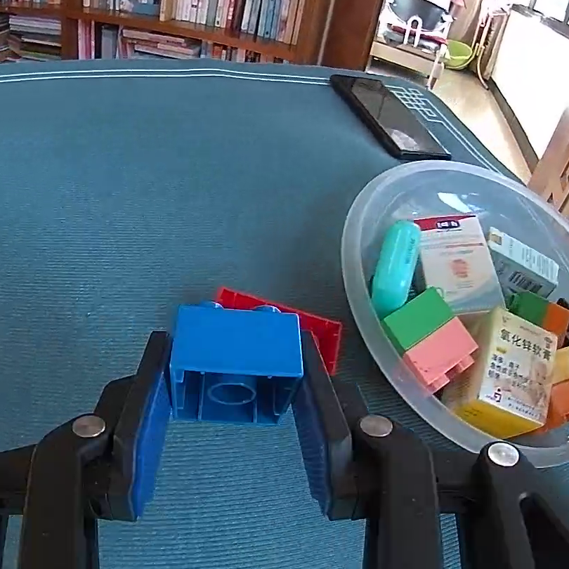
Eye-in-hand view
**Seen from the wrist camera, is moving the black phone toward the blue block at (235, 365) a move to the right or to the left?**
left

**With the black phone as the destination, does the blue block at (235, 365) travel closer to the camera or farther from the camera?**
farther

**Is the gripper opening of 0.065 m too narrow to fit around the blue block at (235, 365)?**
no

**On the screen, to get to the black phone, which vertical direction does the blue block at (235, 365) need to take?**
up

